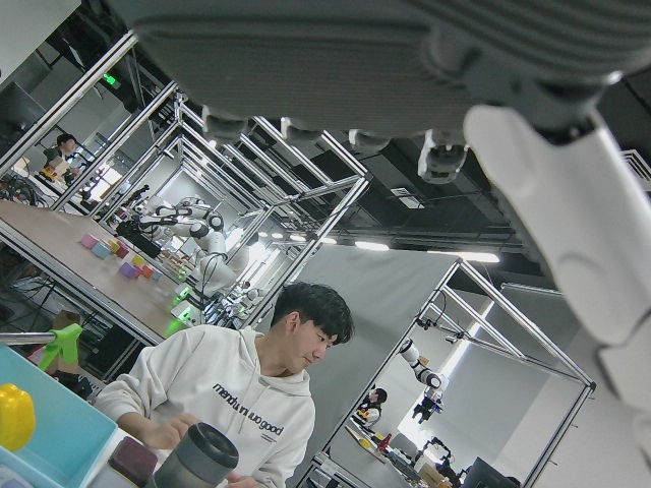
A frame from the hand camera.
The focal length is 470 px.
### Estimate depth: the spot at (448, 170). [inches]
7.8 in.

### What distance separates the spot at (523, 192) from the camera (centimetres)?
9.6 cm.

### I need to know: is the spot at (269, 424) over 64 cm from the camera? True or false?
True.

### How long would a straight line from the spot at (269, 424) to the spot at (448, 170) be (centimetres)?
125.9 cm.

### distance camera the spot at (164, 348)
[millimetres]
1277 mm.

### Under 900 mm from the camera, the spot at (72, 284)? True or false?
False.

